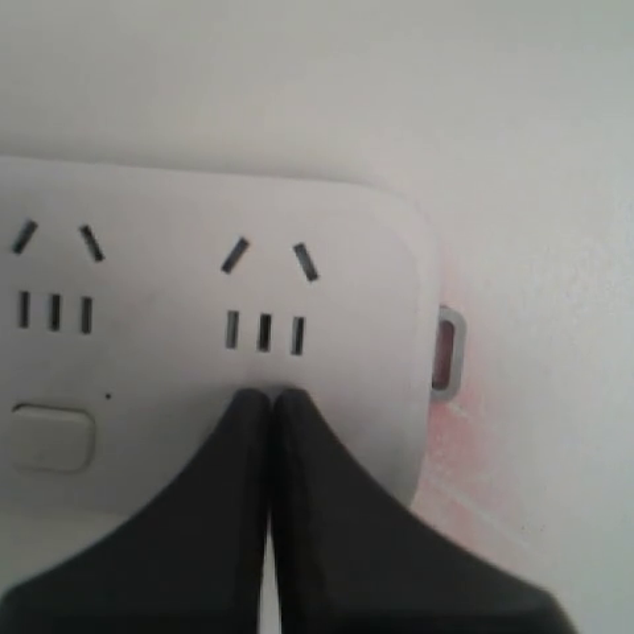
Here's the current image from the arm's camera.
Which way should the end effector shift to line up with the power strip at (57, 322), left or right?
left
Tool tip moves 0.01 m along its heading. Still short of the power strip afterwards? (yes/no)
yes
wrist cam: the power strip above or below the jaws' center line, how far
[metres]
0.021 m up
